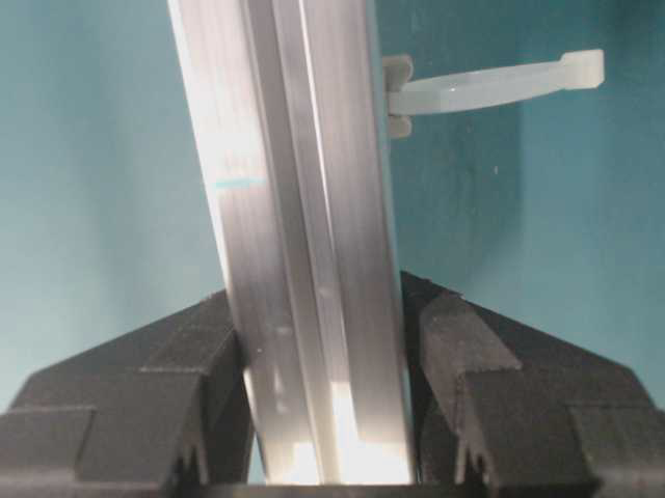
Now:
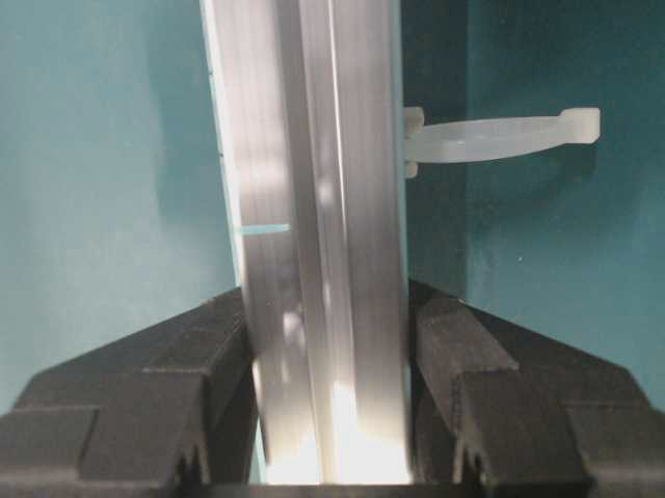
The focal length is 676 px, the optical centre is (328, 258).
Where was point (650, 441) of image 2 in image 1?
on the gripper
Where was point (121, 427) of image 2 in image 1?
on the gripper
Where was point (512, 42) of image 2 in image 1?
out of view
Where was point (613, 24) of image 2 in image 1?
out of view
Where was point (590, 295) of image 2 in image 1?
[550, 185]
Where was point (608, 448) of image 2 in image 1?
on the gripper
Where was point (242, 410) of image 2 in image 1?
on the gripper
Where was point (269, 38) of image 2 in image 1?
out of view
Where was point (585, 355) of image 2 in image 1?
on the gripper
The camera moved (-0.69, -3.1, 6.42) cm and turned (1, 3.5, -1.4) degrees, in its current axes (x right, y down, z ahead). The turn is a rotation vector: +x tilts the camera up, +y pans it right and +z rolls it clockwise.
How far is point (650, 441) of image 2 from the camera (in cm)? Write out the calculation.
Same point in image 1: it moves with the camera, so can't triangulate
Depth ≈ 7.7 cm
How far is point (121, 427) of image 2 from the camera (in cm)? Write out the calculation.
Same point in image 1: it moves with the camera, so can't triangulate
Depth ≈ 7.9 cm
